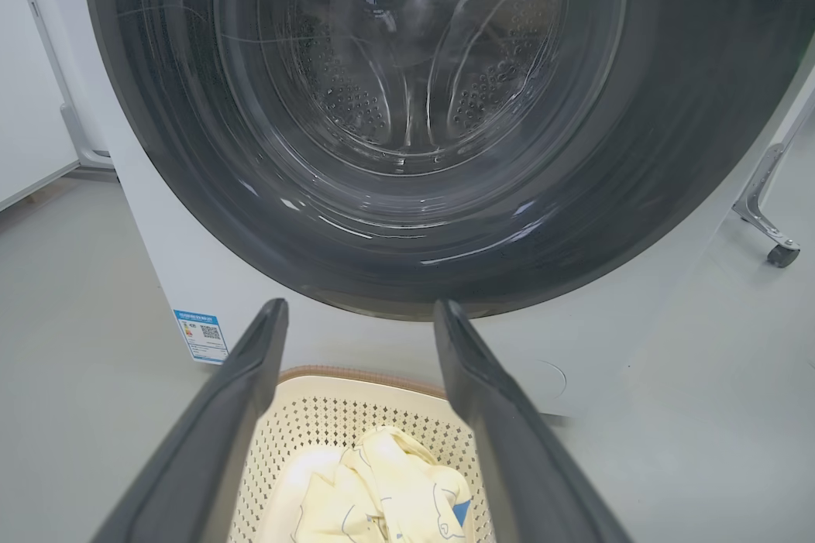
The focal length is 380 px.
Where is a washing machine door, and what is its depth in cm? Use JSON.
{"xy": [175, 180], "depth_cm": 35.3}
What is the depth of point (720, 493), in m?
0.45
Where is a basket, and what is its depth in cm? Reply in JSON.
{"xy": [361, 375], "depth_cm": 43.3}
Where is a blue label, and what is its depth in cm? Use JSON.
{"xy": [203, 335], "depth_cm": 54.0}
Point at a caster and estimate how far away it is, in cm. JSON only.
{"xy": [783, 255], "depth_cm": 82.0}
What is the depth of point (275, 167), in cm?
37.3
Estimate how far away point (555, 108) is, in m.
0.30
